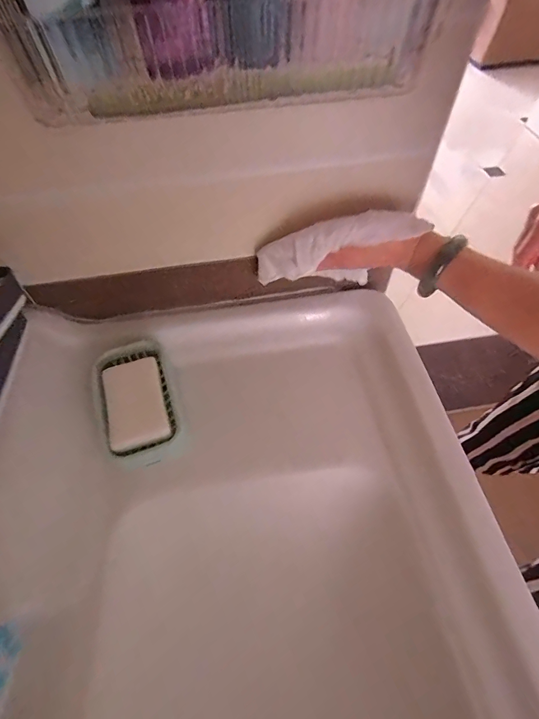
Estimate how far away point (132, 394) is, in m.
0.381
